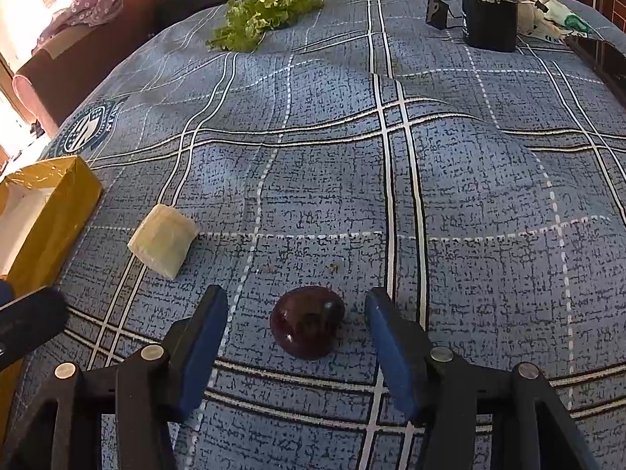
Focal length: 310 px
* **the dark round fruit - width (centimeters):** 2.5
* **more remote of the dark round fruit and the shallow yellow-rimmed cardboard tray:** shallow yellow-rimmed cardboard tray
